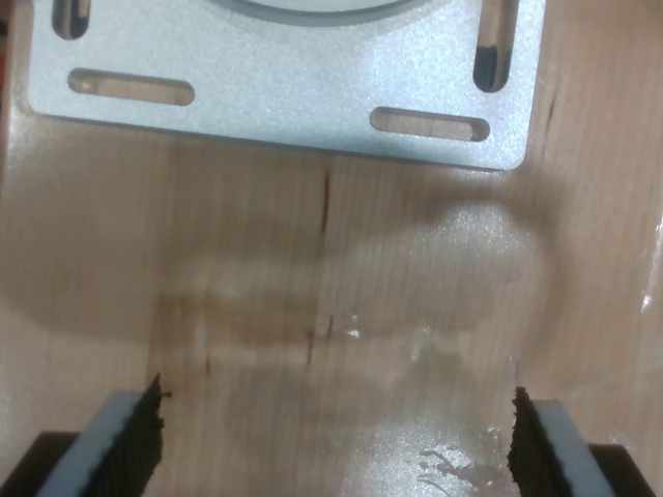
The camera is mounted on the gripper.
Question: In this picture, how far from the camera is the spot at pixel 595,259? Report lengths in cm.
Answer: The spot at pixel 595,259 sits about 17.2 cm away.

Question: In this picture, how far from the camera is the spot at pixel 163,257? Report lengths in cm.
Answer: The spot at pixel 163,257 sits about 16.6 cm away.

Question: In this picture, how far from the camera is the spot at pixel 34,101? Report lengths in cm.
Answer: The spot at pixel 34,101 sits about 15.5 cm away.

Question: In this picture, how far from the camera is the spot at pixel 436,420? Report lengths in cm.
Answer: The spot at pixel 436,420 sits about 17.5 cm away.

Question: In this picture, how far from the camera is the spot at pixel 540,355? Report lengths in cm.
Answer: The spot at pixel 540,355 sits about 17.4 cm away.

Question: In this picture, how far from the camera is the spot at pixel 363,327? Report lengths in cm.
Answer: The spot at pixel 363,327 sits about 17.1 cm away.

